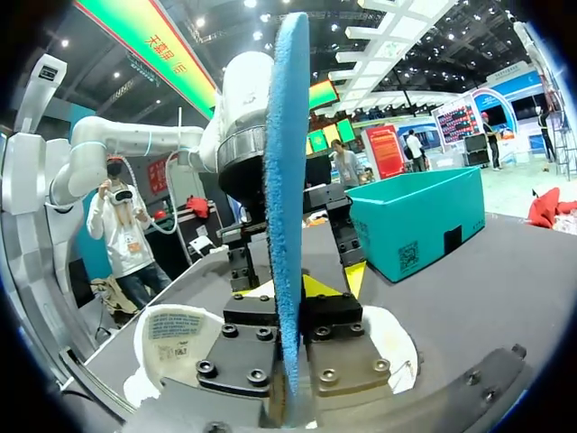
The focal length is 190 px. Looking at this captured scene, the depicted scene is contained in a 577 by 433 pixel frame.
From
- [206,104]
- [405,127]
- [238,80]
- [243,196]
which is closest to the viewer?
[243,196]

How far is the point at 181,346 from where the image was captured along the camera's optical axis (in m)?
0.09

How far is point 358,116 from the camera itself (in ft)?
24.96

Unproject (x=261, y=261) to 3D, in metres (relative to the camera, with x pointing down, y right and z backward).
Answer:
(0.172, -0.094, -0.601)

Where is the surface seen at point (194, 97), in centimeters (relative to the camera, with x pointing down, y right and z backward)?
(-376.6, -329.9, -514.5)

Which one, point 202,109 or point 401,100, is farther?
point 401,100

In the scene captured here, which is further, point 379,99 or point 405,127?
point 379,99

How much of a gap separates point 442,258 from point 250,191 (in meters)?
0.35

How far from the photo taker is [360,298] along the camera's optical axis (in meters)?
0.27

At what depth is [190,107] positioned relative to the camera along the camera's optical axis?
5592 mm

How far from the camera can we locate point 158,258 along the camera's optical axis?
1.73 meters

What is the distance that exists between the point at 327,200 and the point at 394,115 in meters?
9.42

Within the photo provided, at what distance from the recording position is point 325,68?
5.90 meters

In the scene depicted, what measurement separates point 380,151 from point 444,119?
3032mm

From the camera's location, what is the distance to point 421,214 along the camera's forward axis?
259 mm

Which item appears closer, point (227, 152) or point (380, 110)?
point (227, 152)

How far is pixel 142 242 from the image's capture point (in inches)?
41.65

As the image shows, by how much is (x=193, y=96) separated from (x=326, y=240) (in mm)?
6791

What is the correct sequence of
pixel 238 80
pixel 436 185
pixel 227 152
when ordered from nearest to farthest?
pixel 227 152, pixel 238 80, pixel 436 185

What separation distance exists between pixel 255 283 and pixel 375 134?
8.18 metres

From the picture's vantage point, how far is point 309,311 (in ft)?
0.24

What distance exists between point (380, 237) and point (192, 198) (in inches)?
94.57

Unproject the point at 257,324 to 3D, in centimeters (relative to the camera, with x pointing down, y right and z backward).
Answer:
(5.1, -1.5, -7.3)
